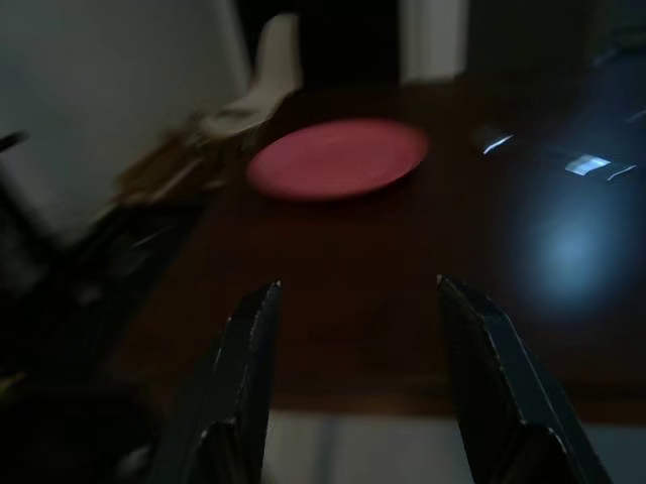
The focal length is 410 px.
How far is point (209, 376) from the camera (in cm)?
7.2
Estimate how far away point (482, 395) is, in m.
0.08
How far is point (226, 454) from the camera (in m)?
0.07
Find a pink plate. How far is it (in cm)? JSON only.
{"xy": [387, 146], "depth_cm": 51.7}
